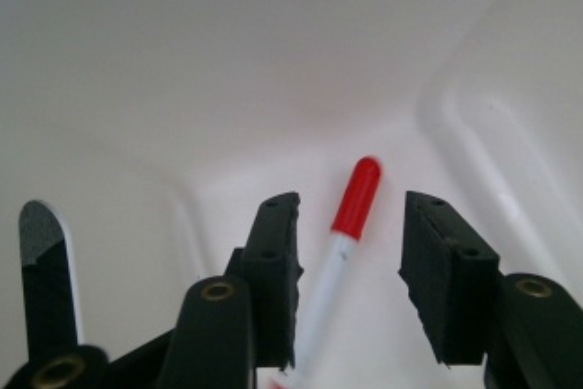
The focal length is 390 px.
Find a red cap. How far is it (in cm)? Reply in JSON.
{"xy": [367, 173], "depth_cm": 22.8}
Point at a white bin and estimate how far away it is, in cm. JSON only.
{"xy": [152, 101], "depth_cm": 17.4}
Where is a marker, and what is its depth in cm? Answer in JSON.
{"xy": [290, 380], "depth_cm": 20.3}
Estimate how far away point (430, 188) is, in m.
0.235
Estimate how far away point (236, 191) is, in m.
0.234
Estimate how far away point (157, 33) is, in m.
0.147
